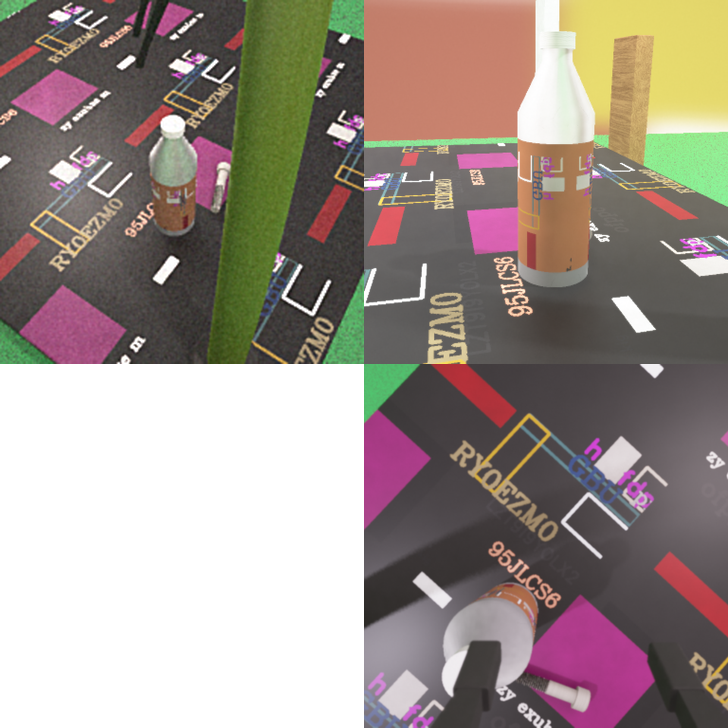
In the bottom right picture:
The tool-frame vertical offset from the gripper line to the bolt comes out to 20.7 cm down.
The along-axis distance from the fingertips to the bolt works out to 22.4 cm.
Along where the gripper points, the separation between its tips and the bottle is 11.0 cm.
